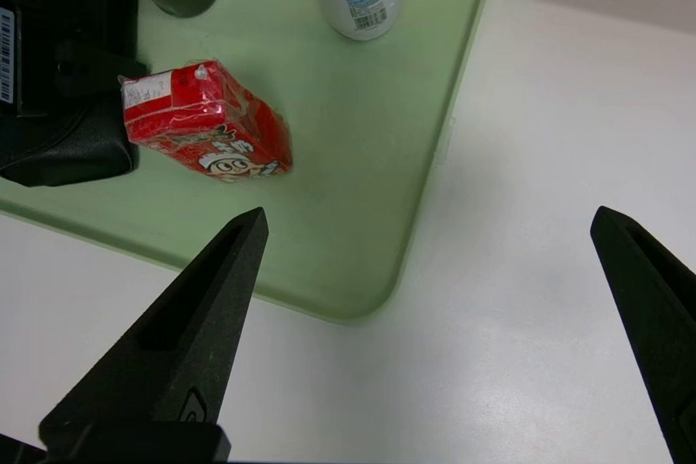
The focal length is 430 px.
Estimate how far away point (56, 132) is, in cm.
25.1
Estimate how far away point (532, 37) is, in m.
0.263
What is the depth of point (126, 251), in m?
0.278
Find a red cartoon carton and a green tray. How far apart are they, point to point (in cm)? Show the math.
Red cartoon carton: pixel (196, 117), depth ≈ 18.5 cm
Green tray: pixel (363, 94), depth ≈ 26.9 cm
Difference in the image plane ≈ 7.7 cm
Depth difference = 26.9 - 18.5 = 8.4 cm
Total distance = √(difference in the image plane² + depth difference²) = √(7.7² + 8.4²) = 11.4 cm
